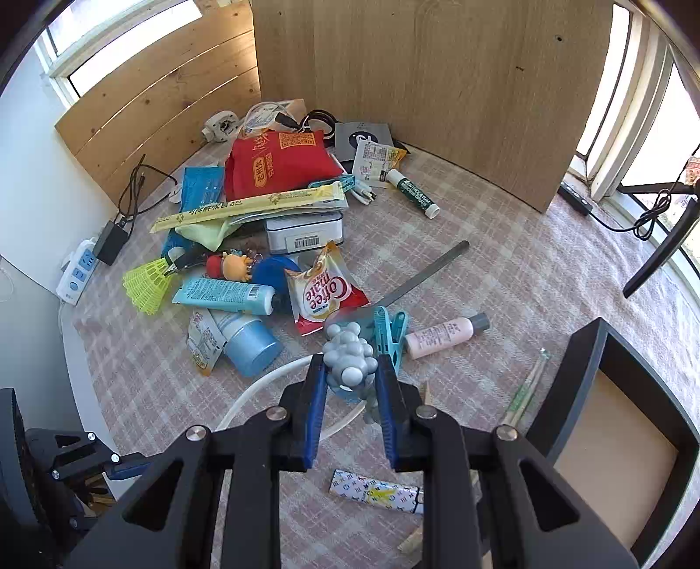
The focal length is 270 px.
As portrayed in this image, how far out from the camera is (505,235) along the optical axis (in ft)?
0.800

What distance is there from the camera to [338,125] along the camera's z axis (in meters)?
0.311

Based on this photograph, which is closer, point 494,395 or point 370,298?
point 494,395

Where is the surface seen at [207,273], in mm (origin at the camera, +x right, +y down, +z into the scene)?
(-136, -18, 230)

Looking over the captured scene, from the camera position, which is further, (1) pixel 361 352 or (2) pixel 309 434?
(1) pixel 361 352

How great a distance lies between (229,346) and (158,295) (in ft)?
0.396

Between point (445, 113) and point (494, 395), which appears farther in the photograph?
point (445, 113)

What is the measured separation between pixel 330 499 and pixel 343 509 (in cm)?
1.3

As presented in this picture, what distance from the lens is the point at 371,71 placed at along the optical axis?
0.264 metres

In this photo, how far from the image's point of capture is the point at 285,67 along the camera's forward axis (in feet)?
1.094

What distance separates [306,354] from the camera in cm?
22.0

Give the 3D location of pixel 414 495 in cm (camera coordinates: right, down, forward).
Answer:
(4.6, 14.8, 15.2)

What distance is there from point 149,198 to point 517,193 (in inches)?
22.63

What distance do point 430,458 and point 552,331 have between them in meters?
0.213

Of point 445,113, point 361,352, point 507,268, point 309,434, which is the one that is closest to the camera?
point 309,434

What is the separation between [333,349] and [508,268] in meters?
0.198

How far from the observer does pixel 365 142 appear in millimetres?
286

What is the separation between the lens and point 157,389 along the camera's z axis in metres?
0.220

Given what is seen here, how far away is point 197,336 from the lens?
21.3 centimetres

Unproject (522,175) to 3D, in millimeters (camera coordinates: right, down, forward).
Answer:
(193, -131, 238)

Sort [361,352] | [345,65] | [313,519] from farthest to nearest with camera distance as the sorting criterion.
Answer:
[345,65] → [313,519] → [361,352]

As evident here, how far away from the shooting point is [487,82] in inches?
7.46

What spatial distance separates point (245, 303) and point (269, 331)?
0.101 ft
